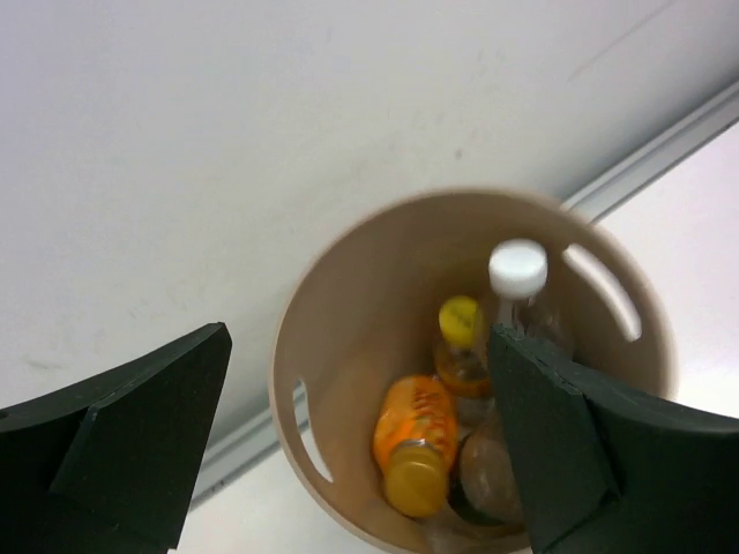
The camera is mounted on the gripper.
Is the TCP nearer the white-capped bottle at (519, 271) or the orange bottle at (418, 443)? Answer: white-capped bottle
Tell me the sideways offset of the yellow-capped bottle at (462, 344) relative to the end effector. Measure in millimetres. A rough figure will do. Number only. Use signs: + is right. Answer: 71
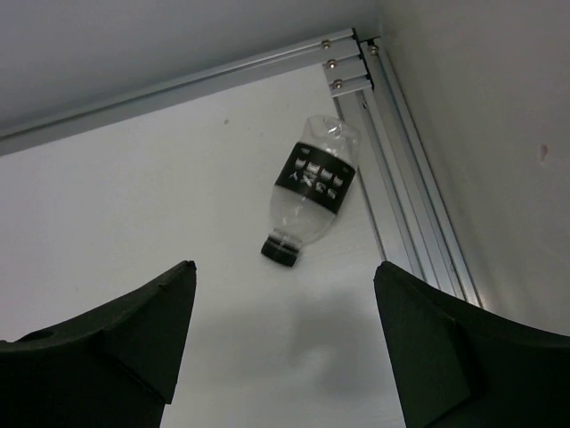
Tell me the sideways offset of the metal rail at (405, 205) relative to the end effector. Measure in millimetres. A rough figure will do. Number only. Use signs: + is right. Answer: 115
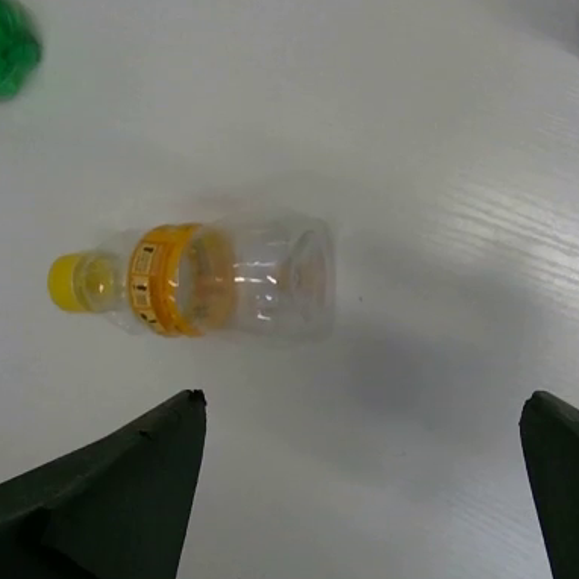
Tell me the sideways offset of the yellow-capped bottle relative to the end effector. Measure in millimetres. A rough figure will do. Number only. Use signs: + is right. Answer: -79
